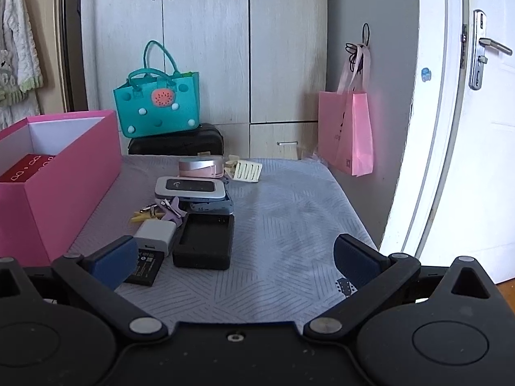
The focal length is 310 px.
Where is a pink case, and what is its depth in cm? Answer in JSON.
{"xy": [200, 168], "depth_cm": 46.3}
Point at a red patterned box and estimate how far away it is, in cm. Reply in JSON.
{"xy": [24, 168], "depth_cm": 44.9}
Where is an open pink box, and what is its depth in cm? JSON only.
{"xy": [22, 205], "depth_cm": 24.4}
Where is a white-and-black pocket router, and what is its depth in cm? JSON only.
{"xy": [190, 188], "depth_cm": 41.9}
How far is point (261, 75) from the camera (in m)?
1.267
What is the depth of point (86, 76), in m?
1.156
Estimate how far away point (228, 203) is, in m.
0.404
